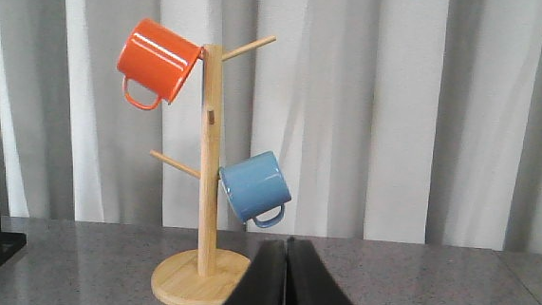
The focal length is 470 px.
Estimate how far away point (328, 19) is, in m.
0.643
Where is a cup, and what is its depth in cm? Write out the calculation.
Position in the image: (157, 58)
Edge pixels: (121, 51), (182, 84)
Span in pixels = sqrt((182 - 121)**2 + (84 - 51)**2) = 69 px
Actual span ~ 6.9 cm
Depth = focal length * actual span / span in pixels = 470 * 6.9 / 69 = 47.0 cm
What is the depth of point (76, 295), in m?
0.544
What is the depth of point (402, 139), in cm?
68.2
